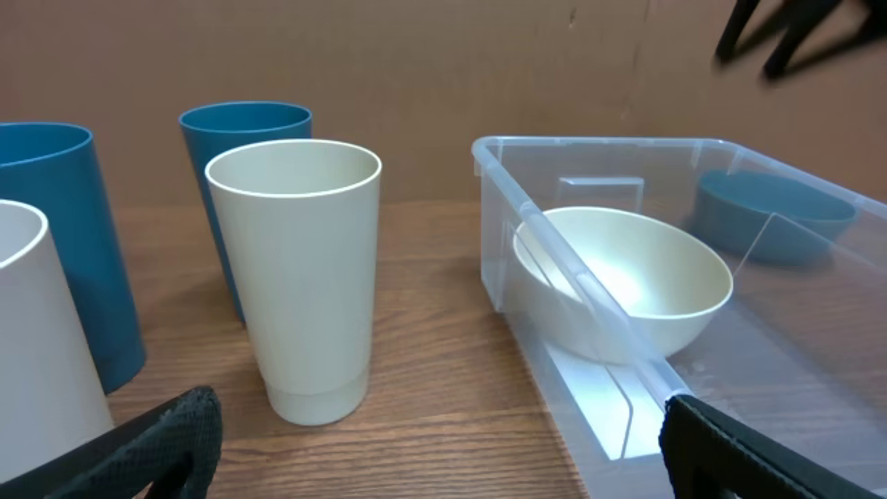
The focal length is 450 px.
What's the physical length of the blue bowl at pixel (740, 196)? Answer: ~13.6 cm
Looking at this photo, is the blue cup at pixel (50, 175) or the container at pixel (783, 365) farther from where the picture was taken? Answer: the container
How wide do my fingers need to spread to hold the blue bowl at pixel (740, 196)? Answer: ~7.8 cm
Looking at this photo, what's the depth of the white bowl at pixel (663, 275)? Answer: ~40.1 cm
